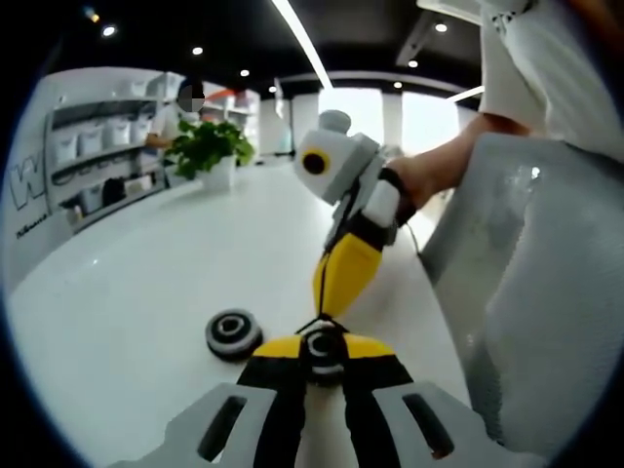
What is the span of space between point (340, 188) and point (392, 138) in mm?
5291

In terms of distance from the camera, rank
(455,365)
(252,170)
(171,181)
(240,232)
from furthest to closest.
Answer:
(252,170), (171,181), (240,232), (455,365)

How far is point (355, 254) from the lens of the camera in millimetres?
119

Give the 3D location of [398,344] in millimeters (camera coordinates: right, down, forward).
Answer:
(60, 79, 133)

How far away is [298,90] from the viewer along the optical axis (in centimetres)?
441.2

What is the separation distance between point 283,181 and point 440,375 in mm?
795

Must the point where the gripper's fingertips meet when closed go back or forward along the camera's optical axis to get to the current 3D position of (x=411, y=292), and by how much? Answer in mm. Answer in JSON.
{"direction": "forward", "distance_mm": 70}

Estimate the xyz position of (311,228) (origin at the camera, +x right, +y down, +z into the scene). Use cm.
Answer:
(-1.1, -1.8, 34.2)

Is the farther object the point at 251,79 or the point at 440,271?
the point at 251,79

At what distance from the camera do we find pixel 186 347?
0.413 ft

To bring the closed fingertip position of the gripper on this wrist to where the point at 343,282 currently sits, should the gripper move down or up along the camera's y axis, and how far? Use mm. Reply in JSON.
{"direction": "up", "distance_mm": 34}

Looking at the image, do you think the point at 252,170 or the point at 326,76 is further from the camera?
the point at 326,76

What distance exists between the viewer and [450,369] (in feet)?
0.34

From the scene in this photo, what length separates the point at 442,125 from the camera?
13.174ft

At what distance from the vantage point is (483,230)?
0.17 metres

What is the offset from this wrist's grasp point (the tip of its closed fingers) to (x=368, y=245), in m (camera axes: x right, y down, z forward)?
(0.027, -0.055, 0.007)

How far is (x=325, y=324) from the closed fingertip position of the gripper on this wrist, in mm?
43

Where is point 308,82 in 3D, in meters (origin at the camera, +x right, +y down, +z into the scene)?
(-0.243, -4.099, 4.280)

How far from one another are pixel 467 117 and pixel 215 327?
6.35 metres

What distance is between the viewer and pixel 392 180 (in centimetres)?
14.7

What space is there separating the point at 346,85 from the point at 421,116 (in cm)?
205.3

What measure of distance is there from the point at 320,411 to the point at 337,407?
0.036ft

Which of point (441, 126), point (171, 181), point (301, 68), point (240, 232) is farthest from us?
point (441, 126)

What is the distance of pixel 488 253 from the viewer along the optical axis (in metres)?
0.15

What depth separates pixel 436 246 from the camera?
23.7 cm

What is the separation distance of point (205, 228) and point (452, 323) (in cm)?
41.7

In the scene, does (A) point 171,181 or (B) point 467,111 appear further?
(B) point 467,111
